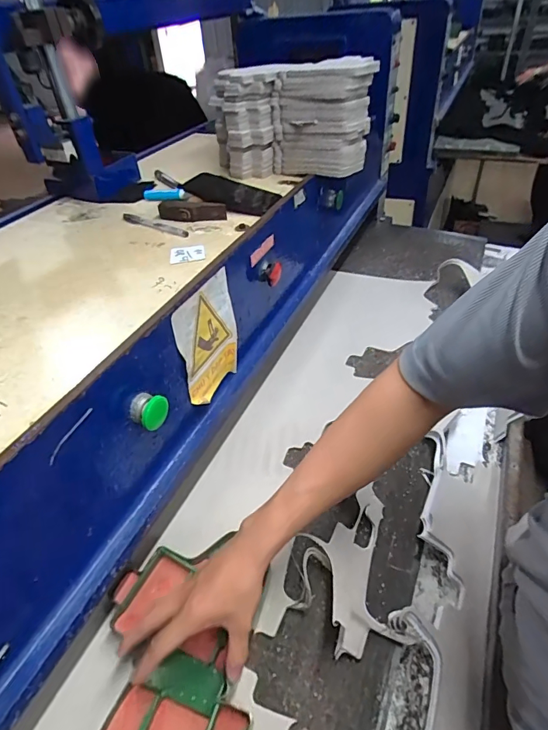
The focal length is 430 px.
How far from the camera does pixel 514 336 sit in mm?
341

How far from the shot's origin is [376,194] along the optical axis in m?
1.245

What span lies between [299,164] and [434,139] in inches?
50.89

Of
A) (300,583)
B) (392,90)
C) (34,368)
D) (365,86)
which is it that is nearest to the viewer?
(34,368)

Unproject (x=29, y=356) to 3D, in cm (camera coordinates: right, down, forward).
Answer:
(-25.9, -0.9, 45.5)

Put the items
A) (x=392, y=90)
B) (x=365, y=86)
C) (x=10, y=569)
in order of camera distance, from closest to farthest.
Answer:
(x=10, y=569) → (x=365, y=86) → (x=392, y=90)

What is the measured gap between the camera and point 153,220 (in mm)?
707

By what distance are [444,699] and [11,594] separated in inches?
17.98

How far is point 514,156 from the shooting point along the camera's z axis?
65.97 inches

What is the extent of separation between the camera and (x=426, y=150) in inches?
69.81

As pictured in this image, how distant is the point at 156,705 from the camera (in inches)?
17.53

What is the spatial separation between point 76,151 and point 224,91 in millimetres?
287

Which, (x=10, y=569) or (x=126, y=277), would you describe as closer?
(x=10, y=569)

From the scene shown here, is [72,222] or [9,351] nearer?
[9,351]

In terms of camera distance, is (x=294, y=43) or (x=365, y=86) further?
(x=294, y=43)

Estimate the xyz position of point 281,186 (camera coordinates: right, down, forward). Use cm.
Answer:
(1.4, -33.2, 79.6)

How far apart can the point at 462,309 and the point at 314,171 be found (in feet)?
1.691

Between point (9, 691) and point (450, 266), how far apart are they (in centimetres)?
107.1

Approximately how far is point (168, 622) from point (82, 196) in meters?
0.721

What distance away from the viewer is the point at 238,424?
757 millimetres

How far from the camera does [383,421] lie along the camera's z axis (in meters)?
0.441

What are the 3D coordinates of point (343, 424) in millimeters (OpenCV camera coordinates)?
(75, 64, 459)

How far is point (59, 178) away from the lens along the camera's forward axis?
768 millimetres
